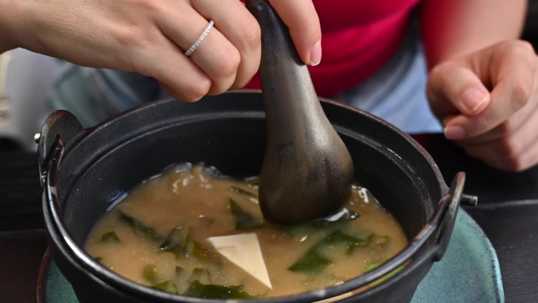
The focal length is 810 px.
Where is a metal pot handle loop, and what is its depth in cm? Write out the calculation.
Pixel: (452, 212)
Edge pixels: (437, 260), (464, 172)
Span in the image = sqrt((464 - 437)^2 + (260 - 172)^2) = 92 px
True span: about 3.6 cm
Distance from the camera = focal length * true span / span in the image = 810 * 3.6 / 92 = 31.7 cm
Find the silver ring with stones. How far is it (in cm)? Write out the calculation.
Pixel: (200, 38)
Edge pixels: (186, 56), (213, 22)
Span in the image = sqrt((213 - 186)^2 + (56 - 22)^2) = 43 px
True span: about 1.9 cm
Distance from the camera = focal length * true span / span in the image = 810 * 1.9 / 43 = 35.8 cm
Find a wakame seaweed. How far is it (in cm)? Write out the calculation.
Pixel: (320, 259)
Edge pixels: (289, 270), (368, 237)
Span in the image = sqrt((368 - 289)^2 + (270 - 237)^2) = 86 px
True span: about 4.0 cm
Distance from the camera = focal length * true span / span in the image = 810 * 4.0 / 86 = 37.7 cm
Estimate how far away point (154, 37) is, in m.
0.357
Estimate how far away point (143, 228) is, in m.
0.393
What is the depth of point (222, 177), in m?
0.435
